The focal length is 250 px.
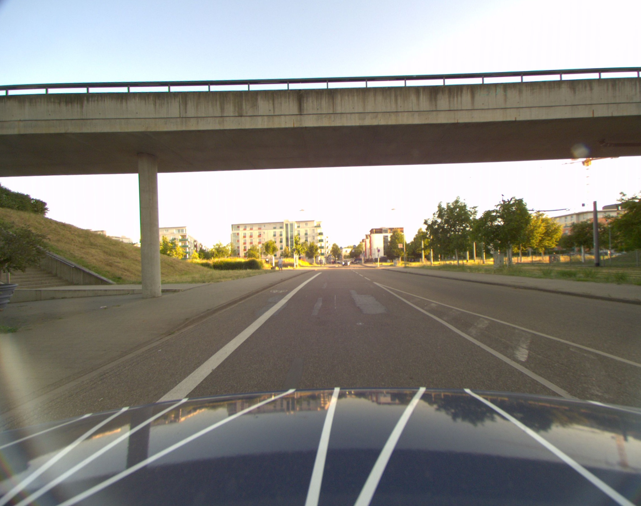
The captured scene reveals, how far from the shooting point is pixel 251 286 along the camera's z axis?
14.2 metres

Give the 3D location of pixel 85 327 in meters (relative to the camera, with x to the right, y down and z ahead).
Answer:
(-5.61, 1.81, 6.47)

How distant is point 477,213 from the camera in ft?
81.1

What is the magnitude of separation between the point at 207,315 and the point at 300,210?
31194 mm

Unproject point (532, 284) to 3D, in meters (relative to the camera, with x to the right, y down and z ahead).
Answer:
(10.97, 1.64, 12.24)

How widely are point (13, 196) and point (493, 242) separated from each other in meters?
36.2

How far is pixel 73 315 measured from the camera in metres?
7.96

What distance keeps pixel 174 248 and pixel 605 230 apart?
49310mm

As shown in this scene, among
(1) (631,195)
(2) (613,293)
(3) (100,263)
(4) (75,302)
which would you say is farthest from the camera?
(1) (631,195)

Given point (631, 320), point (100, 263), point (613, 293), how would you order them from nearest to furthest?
point (631, 320), point (613, 293), point (100, 263)

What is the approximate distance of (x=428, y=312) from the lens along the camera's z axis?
281 inches

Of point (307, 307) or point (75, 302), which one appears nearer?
point (307, 307)

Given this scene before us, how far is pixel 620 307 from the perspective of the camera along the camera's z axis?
723 cm

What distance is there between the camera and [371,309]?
25.9ft

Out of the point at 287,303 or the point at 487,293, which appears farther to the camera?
the point at 487,293

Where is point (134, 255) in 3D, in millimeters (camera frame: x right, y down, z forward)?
(-16340, 295, 23694)

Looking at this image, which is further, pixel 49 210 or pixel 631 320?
pixel 49 210

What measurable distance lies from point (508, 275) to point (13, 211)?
35.7 metres

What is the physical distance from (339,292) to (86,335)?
27.5ft

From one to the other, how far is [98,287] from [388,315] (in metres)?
16.4

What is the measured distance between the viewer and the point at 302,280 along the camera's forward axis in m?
18.9

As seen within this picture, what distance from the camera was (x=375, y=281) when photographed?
16.6 m

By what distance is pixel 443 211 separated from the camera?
2912 centimetres
